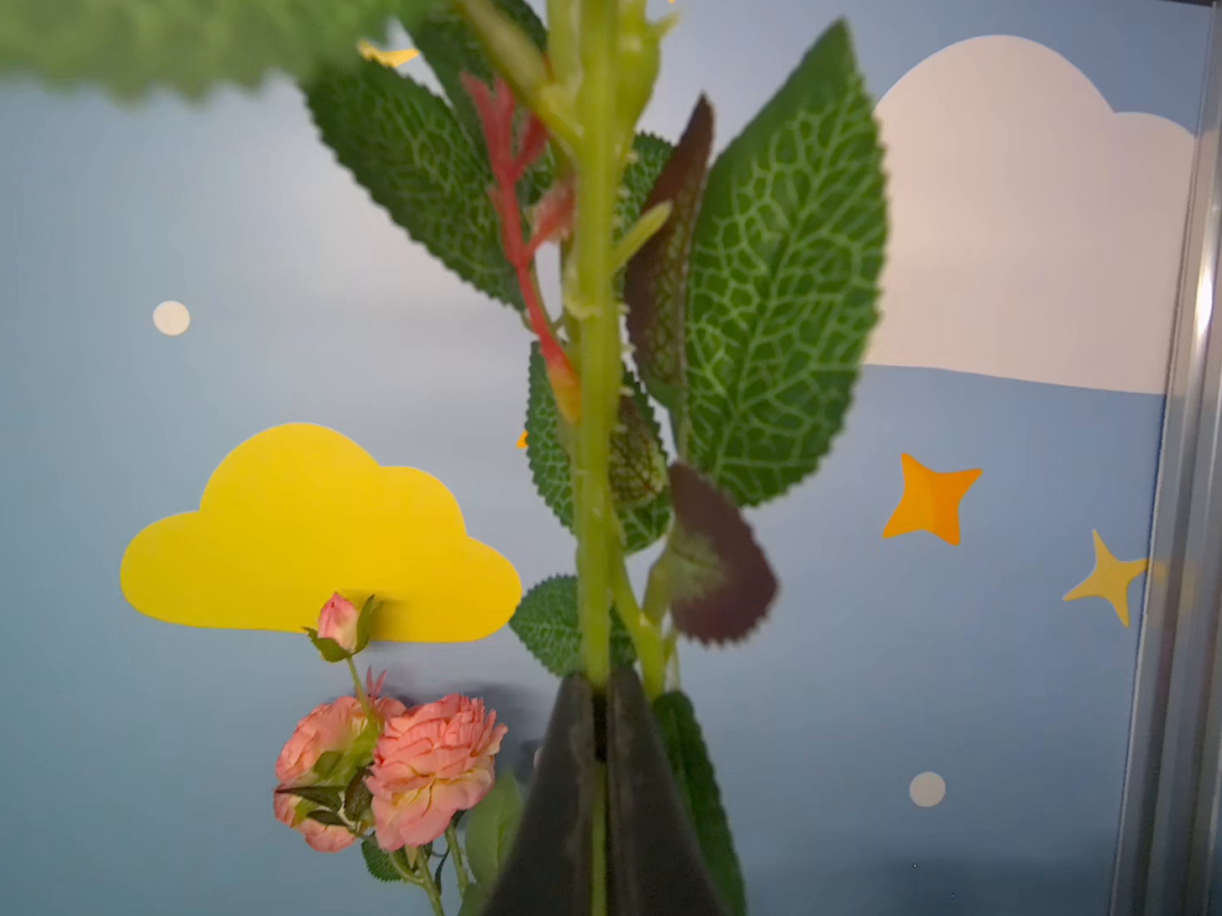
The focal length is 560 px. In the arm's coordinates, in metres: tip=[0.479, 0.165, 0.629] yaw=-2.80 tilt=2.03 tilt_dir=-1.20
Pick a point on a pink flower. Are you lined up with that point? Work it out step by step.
Pink flower: pixel (439, 743)
Going straight down, the gripper lands at: (616, 720)
Gap right in the picture: about -0.074 m
Gap up in the picture: about 0.195 m (measured parallel to the ground, though from here the point appears below the landing spot)
Picture right, in the arm's axes = (cos(yaw), sin(yaw)) = (cos(-2.80), sin(-2.80)) = (-0.942, -0.335)
Picture up, in the arm's axes = (-sin(yaw), cos(yaw)) = (0.335, -0.942)
Move = gap right * picture right + gap up * picture up = -0.074 * (-0.942, -0.335) + 0.195 * (0.335, -0.942) = (0.135, -0.159) m
New position = tip + move = (0.479, 0.165) + (0.135, -0.159) = (0.614, 0.006) m
Length of the move = sqrt(0.135^2 + (-0.159)^2) = 0.209 m
Lined up (within 0.02 m)? 0.209 >= 0.02, so no
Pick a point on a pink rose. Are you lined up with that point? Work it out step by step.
Pink rose: pixel (338, 617)
Going straight down, the gripper lands at: (616, 720)
Gap right in the picture: about -0.144 m
Gap up in the picture: about 0.228 m
Picture right, in the arm's axes = (cos(yaw), sin(yaw)) = (cos(-2.80), sin(-2.80)) = (-0.942, -0.335)
Picture up, in the arm's axes = (-sin(yaw), cos(yaw)) = (0.335, -0.942)
Move = gap right * picture right + gap up * picture up = -0.144 * (-0.942, -0.335) + 0.228 * (0.335, -0.942) = (0.212, -0.167) m
New position = tip + move = (0.479, 0.165) + (0.212, -0.167) = (0.691, -0.002) m
Length of the move = sqrt(0.212^2 + (-0.167)^2) = 0.270 m
Lined up (within 0.02 m)? 0.270 >= 0.02, so no
